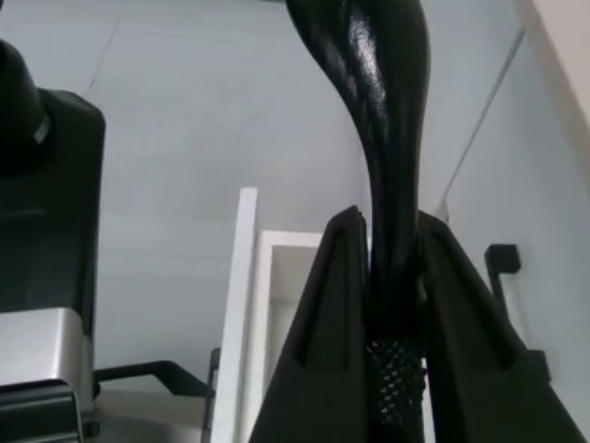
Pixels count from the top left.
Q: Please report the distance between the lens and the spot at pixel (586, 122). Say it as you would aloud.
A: twenty-four centimetres
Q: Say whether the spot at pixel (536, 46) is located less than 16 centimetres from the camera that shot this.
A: no
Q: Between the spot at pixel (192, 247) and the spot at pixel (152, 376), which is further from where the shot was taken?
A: the spot at pixel (192, 247)
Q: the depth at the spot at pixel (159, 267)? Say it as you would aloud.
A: one hundred thirteen centimetres
